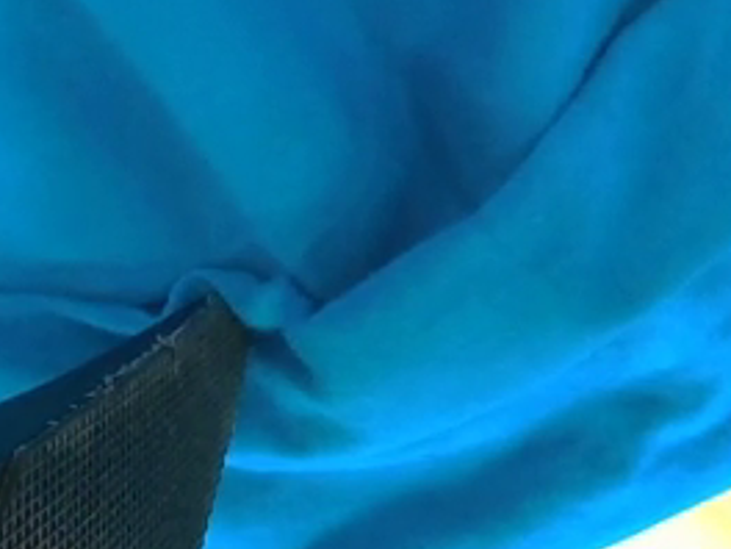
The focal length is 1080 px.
### How far is the surface at (560, 126) from me, looking through this camera? [m] No need to be exact. Leave out the unit.
0.14

### From where this photo was taken, how far away is the surface at (386, 81)? [m] No need to be exact. Leave out the unit.
0.14

### What is the depth value of the surface at (366, 228)? [m] No need to be exact. Leave out the unit.
0.15

### What depth would a depth sensor at the camera report for the surface at (436, 428)? [m] No need to be exact. Leave out the unit.
0.16

### How far from the camera would you say the surface at (264, 370) is? [m] No need to be exact. Leave out the unit.
0.16

